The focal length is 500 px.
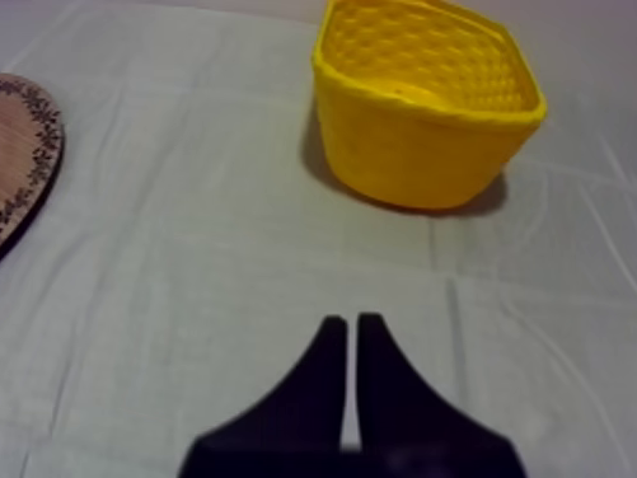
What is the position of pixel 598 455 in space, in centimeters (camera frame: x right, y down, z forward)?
(17.8, 14.3, 26.1)

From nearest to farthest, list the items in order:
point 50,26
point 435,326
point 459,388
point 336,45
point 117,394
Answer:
point 117,394
point 459,388
point 435,326
point 336,45
point 50,26

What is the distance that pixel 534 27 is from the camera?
1.855ft

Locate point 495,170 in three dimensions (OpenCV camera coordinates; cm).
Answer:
(13.4, -5.2, 35.7)

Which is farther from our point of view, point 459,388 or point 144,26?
point 144,26

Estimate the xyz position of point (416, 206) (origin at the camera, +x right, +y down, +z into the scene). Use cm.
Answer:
(7.6, -2.5, 38.0)

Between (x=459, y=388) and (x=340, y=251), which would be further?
(x=340, y=251)

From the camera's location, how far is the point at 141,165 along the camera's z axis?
375mm

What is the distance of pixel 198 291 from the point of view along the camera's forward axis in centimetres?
30.8

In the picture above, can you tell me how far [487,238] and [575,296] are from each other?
0.282ft

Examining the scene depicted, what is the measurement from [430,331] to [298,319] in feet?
0.28

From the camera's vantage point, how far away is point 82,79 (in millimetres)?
447

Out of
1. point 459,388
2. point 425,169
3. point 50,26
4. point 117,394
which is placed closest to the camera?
point 117,394

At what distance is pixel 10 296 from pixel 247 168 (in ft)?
0.68

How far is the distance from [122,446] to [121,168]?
0.723ft

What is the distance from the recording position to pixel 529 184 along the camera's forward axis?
1.426 feet

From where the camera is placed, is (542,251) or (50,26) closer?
(542,251)

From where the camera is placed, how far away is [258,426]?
0.07 metres

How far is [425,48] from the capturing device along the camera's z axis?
0.48 metres

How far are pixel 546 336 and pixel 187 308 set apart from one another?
9.64 inches

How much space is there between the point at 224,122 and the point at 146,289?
18.3 cm

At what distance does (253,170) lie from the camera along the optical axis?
38.8 cm

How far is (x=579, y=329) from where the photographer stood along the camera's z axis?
1.074 feet
